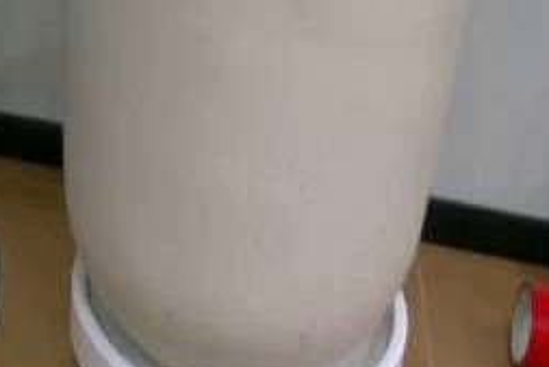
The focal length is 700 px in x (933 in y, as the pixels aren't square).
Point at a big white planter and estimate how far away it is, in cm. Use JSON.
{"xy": [263, 68], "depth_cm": 54.1}
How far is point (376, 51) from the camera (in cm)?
55.2
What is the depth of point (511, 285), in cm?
109.1
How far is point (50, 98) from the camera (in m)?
1.177
